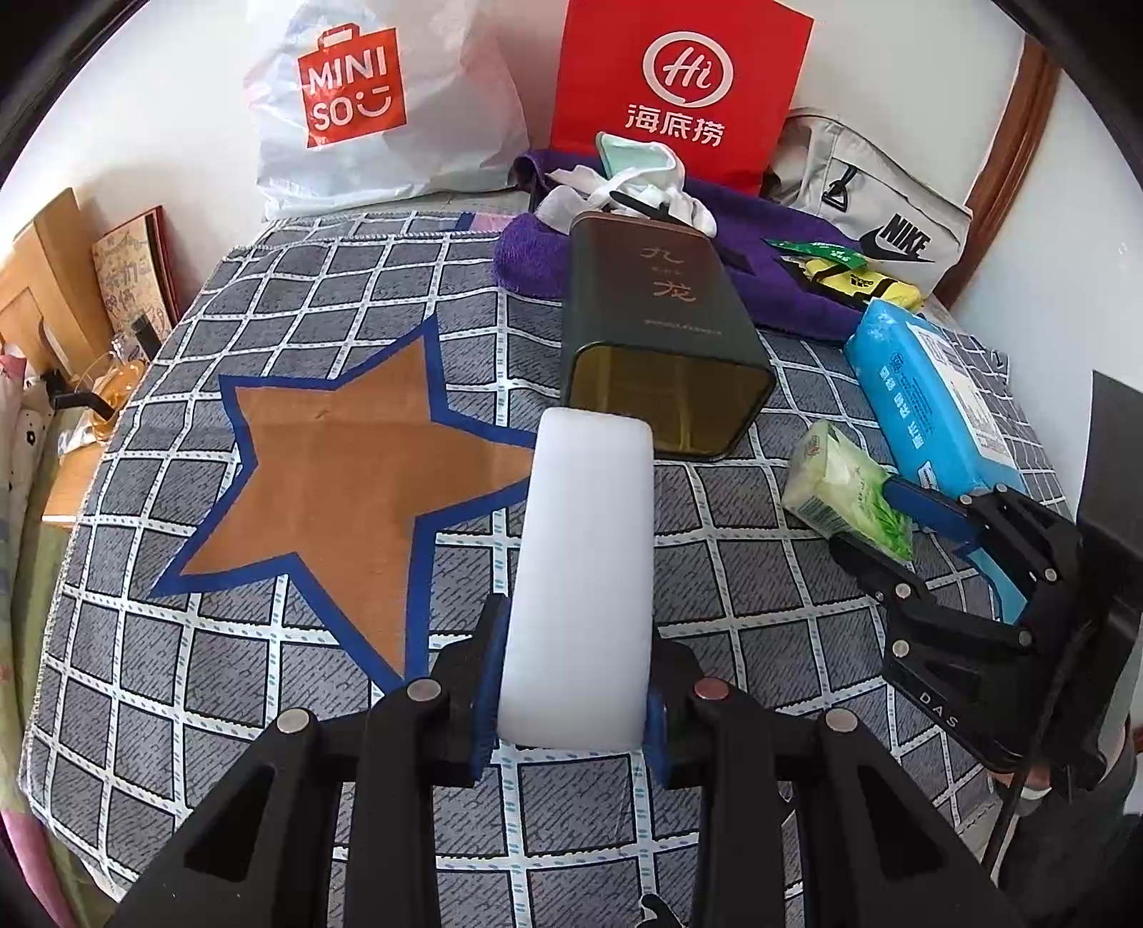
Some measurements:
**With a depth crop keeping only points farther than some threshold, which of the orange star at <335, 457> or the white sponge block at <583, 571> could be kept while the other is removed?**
the orange star

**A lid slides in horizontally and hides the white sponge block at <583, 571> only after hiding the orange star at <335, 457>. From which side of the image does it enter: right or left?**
left

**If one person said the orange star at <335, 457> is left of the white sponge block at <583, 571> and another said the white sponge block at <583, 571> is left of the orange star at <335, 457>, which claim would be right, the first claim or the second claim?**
the first claim

